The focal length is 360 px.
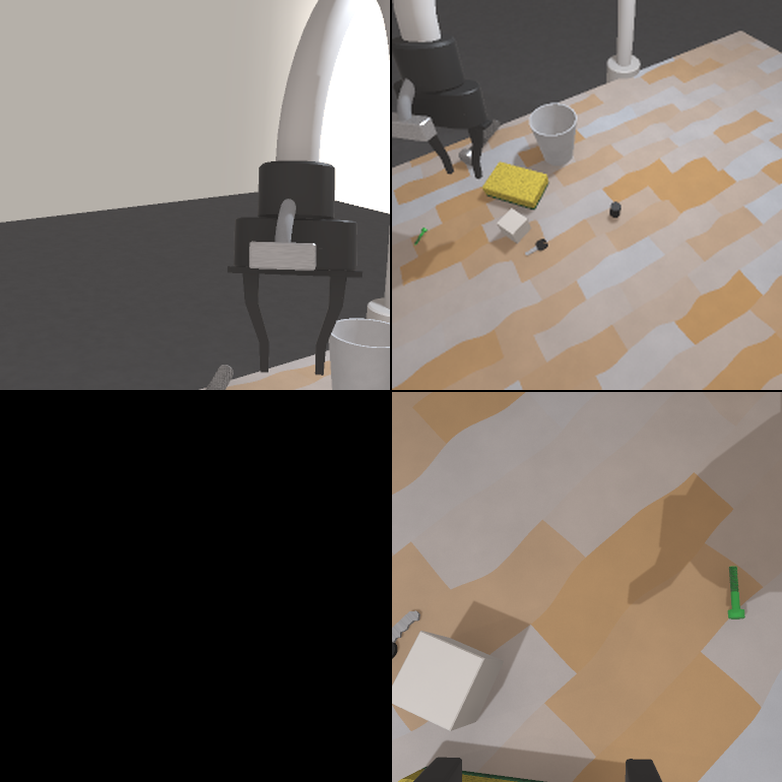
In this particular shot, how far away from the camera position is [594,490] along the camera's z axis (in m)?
0.243

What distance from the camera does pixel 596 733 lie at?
0.206 m

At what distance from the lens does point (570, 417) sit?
10.18 inches

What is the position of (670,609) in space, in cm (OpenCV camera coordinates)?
(5.2, 1.4, 22.1)

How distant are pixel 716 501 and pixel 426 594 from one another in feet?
0.654

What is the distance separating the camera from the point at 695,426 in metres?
0.252

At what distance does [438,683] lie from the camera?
0.179 meters

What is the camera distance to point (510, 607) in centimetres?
22.6

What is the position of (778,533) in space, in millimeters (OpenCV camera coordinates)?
(124, -34, 230)

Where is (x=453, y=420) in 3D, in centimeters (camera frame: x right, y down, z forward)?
(-9.8, -12.1, 26.2)

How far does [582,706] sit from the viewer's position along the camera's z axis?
21.0cm

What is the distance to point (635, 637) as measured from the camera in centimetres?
21.8

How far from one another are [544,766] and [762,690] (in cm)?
13.4

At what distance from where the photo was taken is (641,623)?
8.67 inches

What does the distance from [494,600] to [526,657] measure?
42 mm
